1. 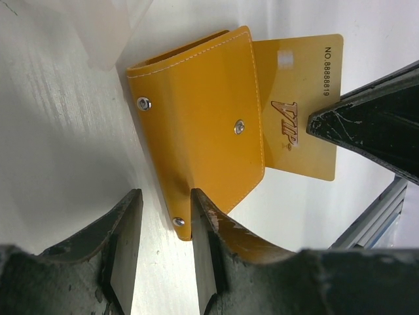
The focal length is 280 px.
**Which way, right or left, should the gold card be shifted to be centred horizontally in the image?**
Left

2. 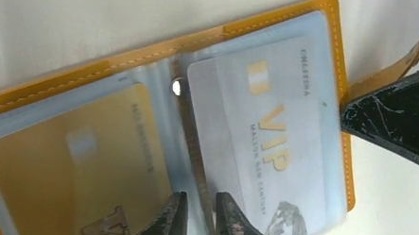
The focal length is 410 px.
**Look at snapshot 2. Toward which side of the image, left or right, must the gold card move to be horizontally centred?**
Right

